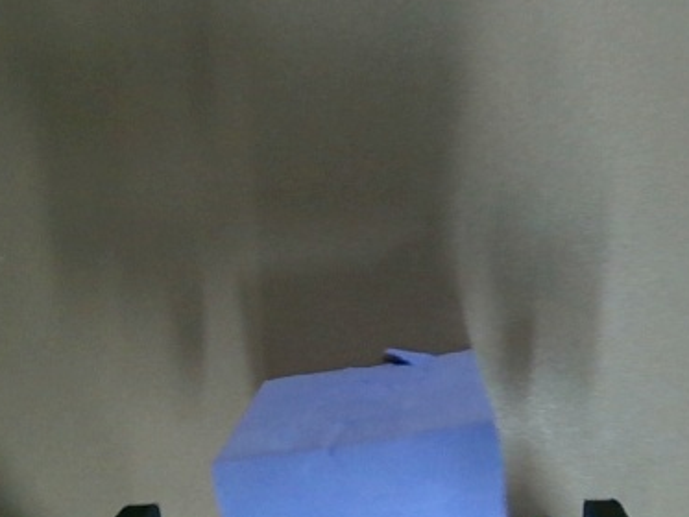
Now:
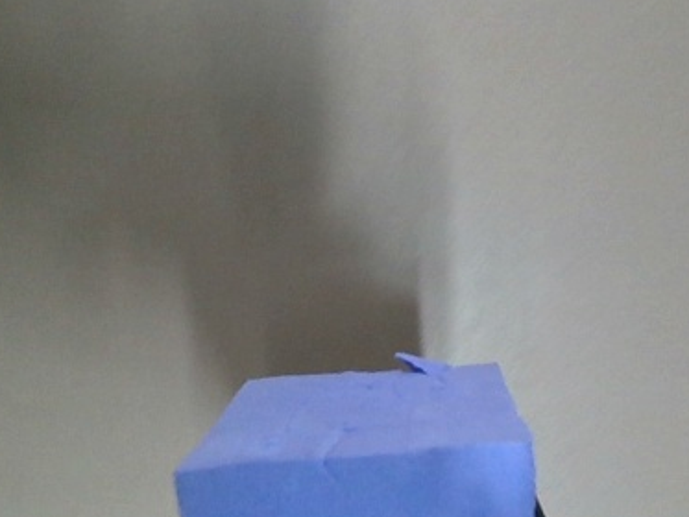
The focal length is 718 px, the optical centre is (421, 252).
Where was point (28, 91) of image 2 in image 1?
[241, 64]
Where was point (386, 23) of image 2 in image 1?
[650, 11]
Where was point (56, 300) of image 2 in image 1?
[248, 297]
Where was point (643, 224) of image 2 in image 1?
out of view
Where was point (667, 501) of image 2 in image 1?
out of view
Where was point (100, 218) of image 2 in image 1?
[304, 212]
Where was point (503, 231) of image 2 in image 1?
out of view
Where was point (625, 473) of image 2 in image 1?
out of view
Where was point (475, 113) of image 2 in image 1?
out of view
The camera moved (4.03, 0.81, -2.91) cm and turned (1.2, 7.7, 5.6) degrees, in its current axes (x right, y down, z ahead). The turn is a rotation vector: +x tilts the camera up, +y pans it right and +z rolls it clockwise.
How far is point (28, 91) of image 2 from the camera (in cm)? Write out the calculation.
Same point in image 1: (241, 64)
Lens distortion: small
Corrected for the turn = (241, 64) rotated by (-1.2, -7.7, -5.6) degrees = (118, 96)
Disparity in x = 118 - 28 = 90 px
Pixels from centre = 118 - 421 = -303 px
Depth = (focal length * move right - pixels from centre * move ahead) / disparity = (718 * 4.03 - (-303) * (-2.91)) / 90 = (2893.54 - 881.73) / 90 = 2011.81 / 90 = 22.4 cm
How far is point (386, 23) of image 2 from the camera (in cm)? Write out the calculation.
Same point in image 1: (650, 11)
Lens distortion: small
Corrected for the turn = (650, 11) rotated by (-1.2, -7.7, -5.6) degrees = (524, 19)
Disparity in x = 524 - 386 = 138 px
Pixels from centre = 524 - 421 = 103 px
Depth = (focal length * move right - pixels from centre * move ahead) / disparity = (718 * 4.03 - 103 * (-2.91)) / 138 = (2893.54 - (-299.73)) / 138 = 3193.27 / 138 = 23.1 cm
